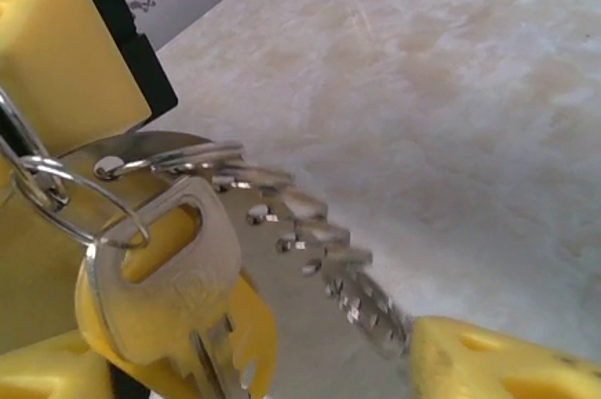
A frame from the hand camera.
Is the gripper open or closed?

The gripper is open, with its yellow fingers apart.

In this picture, how far from the camera is the keys near <167, 270>, in mm?

71

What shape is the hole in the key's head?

It is a long slot with rounded ends.

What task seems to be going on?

The gripper seems to be handling keys on a metal holder with a row of rings.

